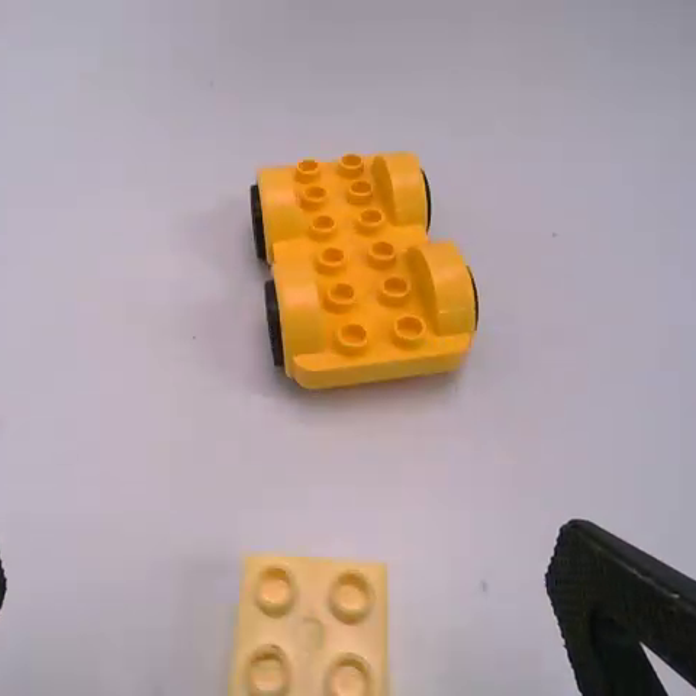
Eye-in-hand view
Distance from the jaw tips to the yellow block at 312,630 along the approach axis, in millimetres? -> The gripper's remaining advance to be level with the yellow block at 312,630 is 11 millimetres.
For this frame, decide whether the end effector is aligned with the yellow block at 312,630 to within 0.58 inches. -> No.
